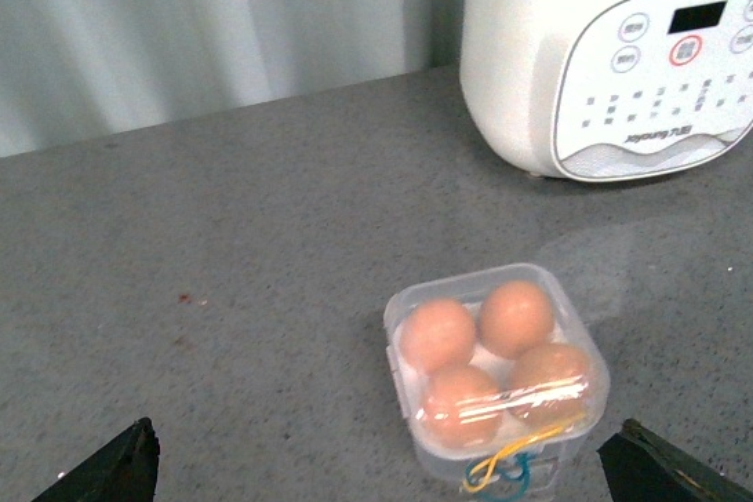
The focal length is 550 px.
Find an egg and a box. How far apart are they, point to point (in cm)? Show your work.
Egg: at (515, 322), depth ≈ 29.5 cm
Box: at (530, 450), depth ≈ 26.9 cm
Offset in the image plane ≈ 6.3 cm
Depth offset = 29.5 − 26.9 = 2.6 cm
Total distance = √(offset in the image plane² + depth offset²) = √(6.3² + 2.6²) = 6.8 cm
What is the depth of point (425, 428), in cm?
27.5
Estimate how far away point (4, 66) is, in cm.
55.8
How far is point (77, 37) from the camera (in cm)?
54.7
